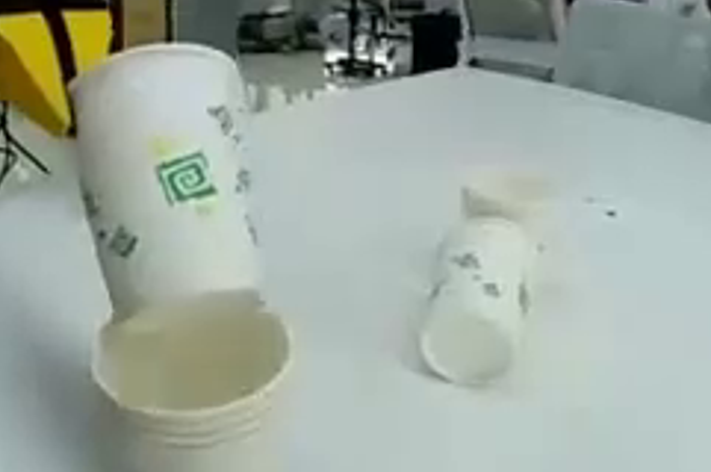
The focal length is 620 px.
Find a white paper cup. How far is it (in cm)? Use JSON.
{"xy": [467, 331], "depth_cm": 33.6}
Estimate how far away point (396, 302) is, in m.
0.435
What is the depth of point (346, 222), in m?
0.553
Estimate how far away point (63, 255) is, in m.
0.474
